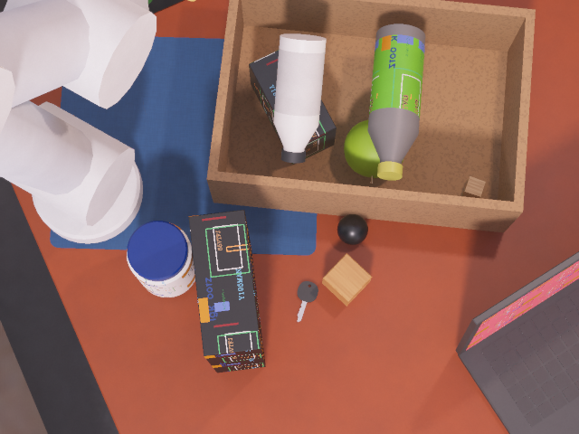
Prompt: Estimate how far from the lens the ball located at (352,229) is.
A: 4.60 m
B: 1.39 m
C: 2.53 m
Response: B: 1.39 m

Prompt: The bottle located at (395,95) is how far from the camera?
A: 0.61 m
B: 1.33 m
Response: B: 1.33 m

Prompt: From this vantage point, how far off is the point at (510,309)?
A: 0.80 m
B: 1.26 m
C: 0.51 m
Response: B: 1.26 m

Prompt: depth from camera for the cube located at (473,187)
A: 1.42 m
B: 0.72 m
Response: A: 1.42 m

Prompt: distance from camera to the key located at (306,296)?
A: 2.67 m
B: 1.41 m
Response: B: 1.41 m

